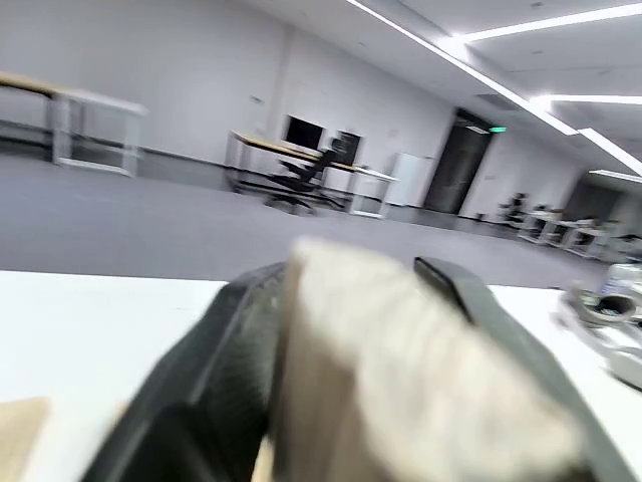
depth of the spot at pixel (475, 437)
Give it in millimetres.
52 mm
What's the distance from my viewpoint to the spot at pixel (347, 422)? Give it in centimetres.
5.6 cm
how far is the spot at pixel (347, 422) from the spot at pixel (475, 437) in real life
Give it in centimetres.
2.2 cm
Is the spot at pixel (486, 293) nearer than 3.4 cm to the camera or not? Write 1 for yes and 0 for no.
0
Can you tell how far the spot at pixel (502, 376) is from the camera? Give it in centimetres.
5.8 cm
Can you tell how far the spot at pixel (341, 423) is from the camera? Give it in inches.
2.3 in
